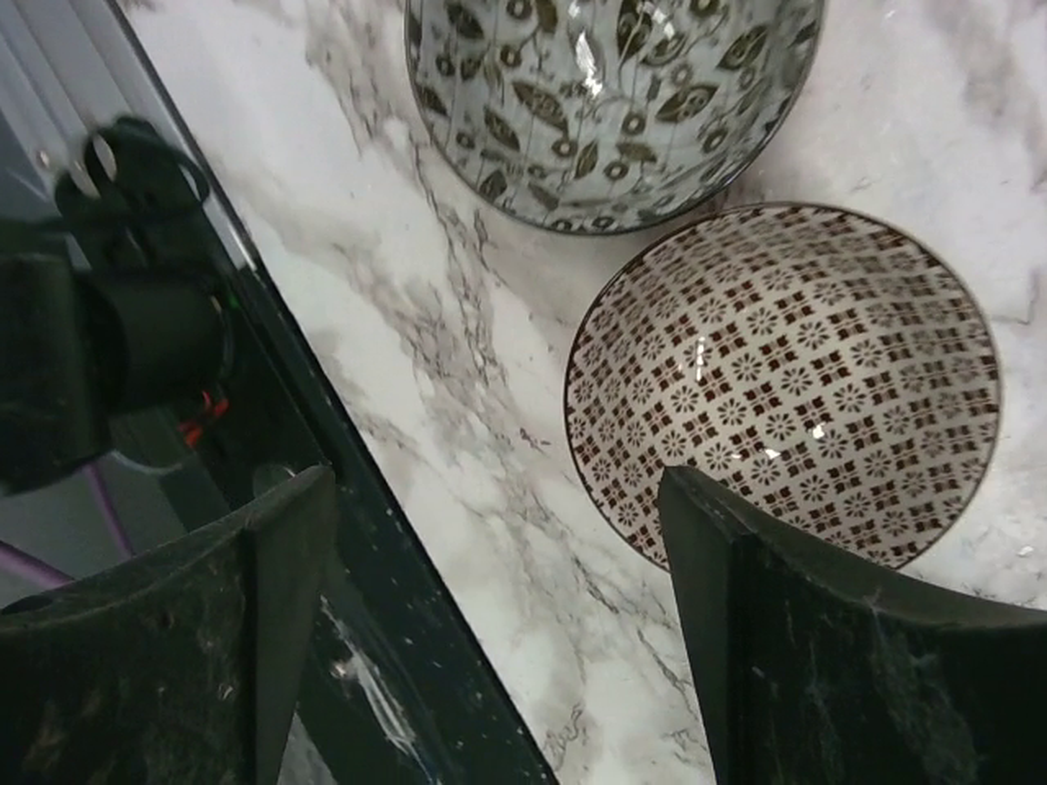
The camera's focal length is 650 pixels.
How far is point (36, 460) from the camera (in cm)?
19.9
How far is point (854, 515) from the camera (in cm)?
19.8
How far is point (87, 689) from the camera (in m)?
0.061
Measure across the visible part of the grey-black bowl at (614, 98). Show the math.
Actual size ≈ 10.4 cm
Edge pixels: (422, 117), (784, 117)
Size in the image = 784 - 422 = 362 px
